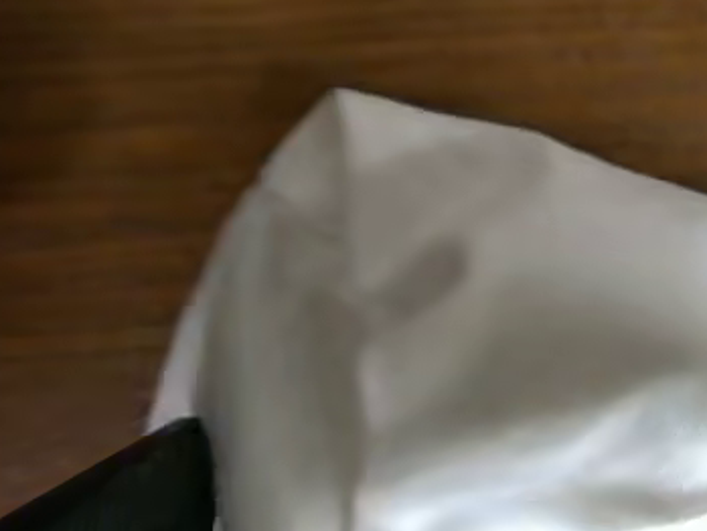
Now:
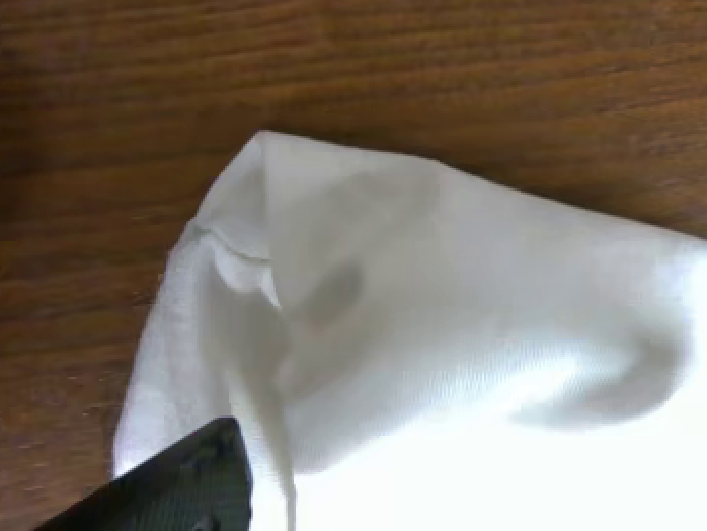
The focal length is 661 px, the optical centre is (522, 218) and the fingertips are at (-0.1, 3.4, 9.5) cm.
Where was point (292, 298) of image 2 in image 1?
[369, 276]
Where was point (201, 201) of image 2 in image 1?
[263, 165]
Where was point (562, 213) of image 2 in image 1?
[689, 200]
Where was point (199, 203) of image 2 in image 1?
[260, 167]
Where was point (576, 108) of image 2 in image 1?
[688, 87]
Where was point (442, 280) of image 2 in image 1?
[549, 264]
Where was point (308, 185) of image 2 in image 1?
[393, 153]
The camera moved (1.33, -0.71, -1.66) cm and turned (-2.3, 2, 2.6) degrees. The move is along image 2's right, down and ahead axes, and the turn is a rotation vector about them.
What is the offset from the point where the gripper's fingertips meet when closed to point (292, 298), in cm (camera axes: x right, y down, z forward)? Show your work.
In image 1: (369, 276)
Lens distortion: small
Without the rotation = (369, 276) rotated by (2.3, -2, -2.6) degrees = (347, 257)
Parallax in x = 347 − 292 = 55 px
Pixels from centre = 347 − 522 = -175 px
Depth = (focal length × move right − pixels from centre × move ahead) / parallax = (661 × 1.33 − (-175) × (-1.66)) / 55 = (879.13 − 290.5) / 55 = 588.63 / 55 = 10.7 cm
Right of the camera = (x − centre x) × depth / focal length = (292 − 522) × 10.7 / 661 = -3.7 cm
Down from the camera = (y − centre y) × depth / focal length = (298 − 218) × 10.7 / 661 = 1.3 cm
From the fingertips = (right, down, depth) − fingertips = (-3.7, 1.3, 10.7) − (-0.1, 3.4, 9.5) = (-3.6, -2.1, 1.2) cm
Is that point where the fingertips would close? no
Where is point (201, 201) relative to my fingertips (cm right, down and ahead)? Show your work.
In image 1: (263, 165)
Lens distortion: small
Without the rotation = (263, 165) rotated by (2.3, -2, -2.6) degrees = (232, 150)
Parallax in y = 150 − 201 = -51 px
Pixels from centre = 150 − 218 = -68 px
Depth = (focal length × move down − pixels from centre × move ahead) / parallax = (661 × (-0.71) − (-68) × (-1.66)) / (-51) = (-469.31 − 112.88) / (-51) = -582.19 / (-51) = 11.4 cm
Right of the camera = (x − centre x) × depth / focal length = (201 − 522) × 11.4 / 661 = -5.5 cm
Down from the camera = (y − centre y) × depth / focal length = (201 − 218) × 11.4 / 661 = -0.3 cm
From the fingertips = (right, down, depth) − fingertips = (-5.5, -0.3, 11.4) − (-0.1, 3.4, 9.5) = (-5.4, -3.7, 1.9) cm
Is that point where the fingertips would close? no
